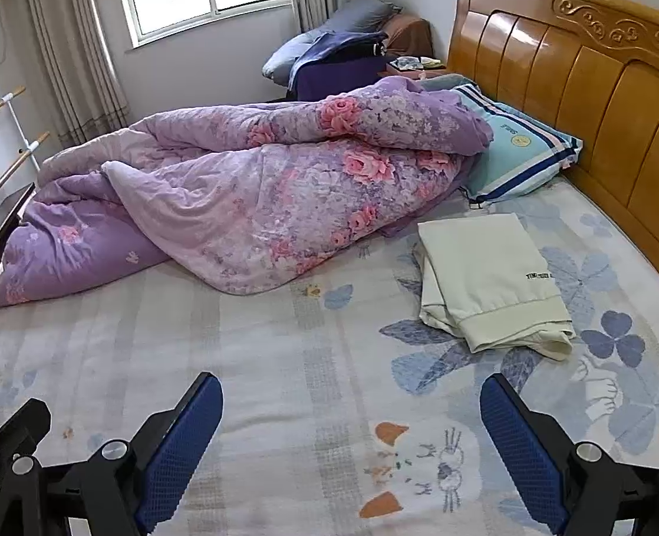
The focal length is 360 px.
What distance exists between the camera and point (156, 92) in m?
2.631

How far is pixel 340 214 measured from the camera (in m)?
0.782

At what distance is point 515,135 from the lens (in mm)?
940

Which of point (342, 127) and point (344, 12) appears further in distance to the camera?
point (344, 12)

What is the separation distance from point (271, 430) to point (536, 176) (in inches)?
36.23

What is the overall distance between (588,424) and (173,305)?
0.893 meters

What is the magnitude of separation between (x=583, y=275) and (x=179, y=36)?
3.167 meters

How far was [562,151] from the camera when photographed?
2.812 feet

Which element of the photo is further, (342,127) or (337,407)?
(342,127)

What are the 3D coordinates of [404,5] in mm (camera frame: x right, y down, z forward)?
(495, -1862, 2030)

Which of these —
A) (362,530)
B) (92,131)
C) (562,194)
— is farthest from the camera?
(92,131)

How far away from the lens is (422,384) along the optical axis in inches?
22.91

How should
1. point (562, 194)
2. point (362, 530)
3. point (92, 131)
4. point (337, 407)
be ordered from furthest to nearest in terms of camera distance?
point (92, 131)
point (562, 194)
point (337, 407)
point (362, 530)

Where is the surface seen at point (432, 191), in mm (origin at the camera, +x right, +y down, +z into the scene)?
(246, -184, 836)

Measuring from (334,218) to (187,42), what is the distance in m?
2.707

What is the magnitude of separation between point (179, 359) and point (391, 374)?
0.422 meters

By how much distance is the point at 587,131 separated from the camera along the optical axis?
0.792 meters

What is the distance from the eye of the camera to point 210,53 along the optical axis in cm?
255.2

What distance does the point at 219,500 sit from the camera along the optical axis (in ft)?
1.547

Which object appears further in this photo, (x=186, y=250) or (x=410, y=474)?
(x=186, y=250)

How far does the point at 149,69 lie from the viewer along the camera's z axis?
2482 millimetres

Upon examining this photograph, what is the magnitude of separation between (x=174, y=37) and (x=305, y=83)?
150.7 centimetres

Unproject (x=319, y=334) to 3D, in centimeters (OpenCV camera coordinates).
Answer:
(-1.9, 12.6, 69.0)
